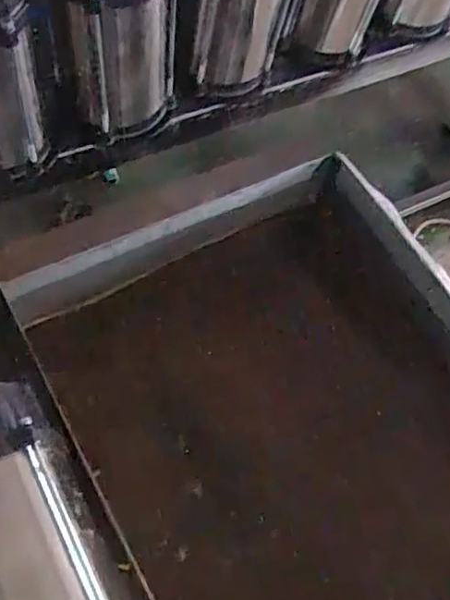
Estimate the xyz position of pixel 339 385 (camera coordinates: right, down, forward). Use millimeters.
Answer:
(134, 100, 766)

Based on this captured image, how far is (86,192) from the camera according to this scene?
0.77 metres

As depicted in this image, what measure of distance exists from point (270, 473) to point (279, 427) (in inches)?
2.12

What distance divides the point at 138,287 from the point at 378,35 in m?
0.48

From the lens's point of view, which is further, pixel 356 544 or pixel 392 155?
pixel 392 155

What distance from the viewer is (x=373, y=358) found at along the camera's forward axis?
757mm

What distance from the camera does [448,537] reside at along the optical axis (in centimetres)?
70.4

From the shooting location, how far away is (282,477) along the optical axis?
2.495 feet

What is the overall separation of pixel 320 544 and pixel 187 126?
509 millimetres

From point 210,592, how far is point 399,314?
37.7 cm

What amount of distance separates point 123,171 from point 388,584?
55.3 centimetres

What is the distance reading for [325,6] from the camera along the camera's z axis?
2.566 ft

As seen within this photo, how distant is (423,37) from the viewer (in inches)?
34.16

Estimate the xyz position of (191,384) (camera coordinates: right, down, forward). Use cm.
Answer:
(-4.1, 10.1, 78.5)

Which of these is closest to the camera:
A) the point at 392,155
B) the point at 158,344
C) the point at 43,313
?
the point at 43,313

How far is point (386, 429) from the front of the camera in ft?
2.44

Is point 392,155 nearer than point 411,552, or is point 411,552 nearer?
point 411,552

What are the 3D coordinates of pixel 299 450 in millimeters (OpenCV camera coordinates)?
(87, 176, 765)

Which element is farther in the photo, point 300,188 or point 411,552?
point 300,188

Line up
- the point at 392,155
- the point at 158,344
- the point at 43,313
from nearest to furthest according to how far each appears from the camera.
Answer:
the point at 43,313, the point at 158,344, the point at 392,155

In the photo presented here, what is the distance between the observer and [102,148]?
733 millimetres

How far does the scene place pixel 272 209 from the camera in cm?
80.4

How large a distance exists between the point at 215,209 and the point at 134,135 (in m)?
0.13
